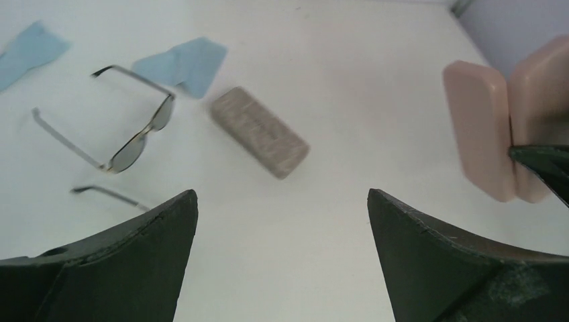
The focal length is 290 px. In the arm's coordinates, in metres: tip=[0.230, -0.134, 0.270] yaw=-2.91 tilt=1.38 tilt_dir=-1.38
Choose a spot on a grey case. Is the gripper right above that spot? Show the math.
Grey case: pixel (260, 131)
Going straight down, the gripper lands at: (237, 268)
Error right in the picture ≈ 0.016 m
Error up in the picture ≈ 0.195 m
Picture right, in the arm's axes = (cos(yaw), sin(yaw)) = (cos(-2.91), sin(-2.91)) = (-0.973, -0.230)
Picture up, in the arm's axes = (-sin(yaw), cos(yaw)) = (0.230, -0.973)
Move = error right × picture right + error up × picture up = 0.016 × (-0.973, -0.230) + 0.195 × (0.230, -0.973) = (0.029, -0.193) m
New position = tip + move = (0.230, -0.134) + (0.029, -0.193) = (0.259, -0.327) m
Distance to move = √(0.029² + (-0.193)²) = 0.195 m
Lined up (within 0.02 m)? 0.195 ≥ 0.02, so no
